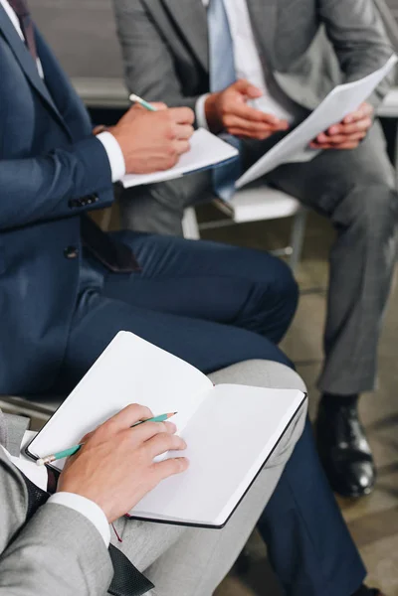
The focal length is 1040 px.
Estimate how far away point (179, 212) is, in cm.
199.9
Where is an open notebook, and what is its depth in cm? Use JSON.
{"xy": [200, 419], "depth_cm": 124.8}
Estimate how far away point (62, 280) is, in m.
1.529
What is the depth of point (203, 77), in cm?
203.7
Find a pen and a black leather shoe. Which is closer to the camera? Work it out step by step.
Pen: at (78, 447), depth ≈ 118.0 cm
Black leather shoe: at (344, 449), depth ≈ 184.0 cm
Comparison: 118.0 < 184.0
Closer: pen
